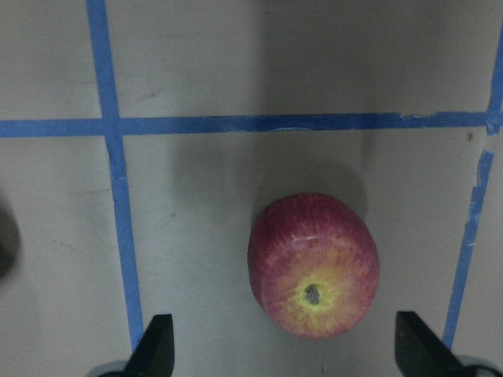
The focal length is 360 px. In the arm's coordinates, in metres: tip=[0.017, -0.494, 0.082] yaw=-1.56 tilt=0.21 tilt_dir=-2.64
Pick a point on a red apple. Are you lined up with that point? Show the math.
Red apple: at (313, 259)
Spot straight below the gripper: (272, 283)
Gap right in the image ≈ 0.021 m
Gap up in the image ≈ 0.014 m
Image right, in the arm's axes = (cos(yaw), sin(yaw)) = (cos(-1.56), sin(-1.56)) = (0.011, -1.000)
Image up, in the arm's axes = (-sin(yaw), cos(yaw)) = (1.000, 0.011)
Move = gap right * image right + gap up * image up = 0.021 * (0.011, -1.000) + 0.014 * (1.000, 0.011) = (0.014, -0.021) m
Target = tip + move = (0.017, -0.494) + (0.014, -0.021) = (0.031, -0.515) m
Length of the move = sqrt(0.014^2 + (-0.021)^2) = 0.025 m
Lined up (within 0.02 m)? 0.025 >= 0.02, so no
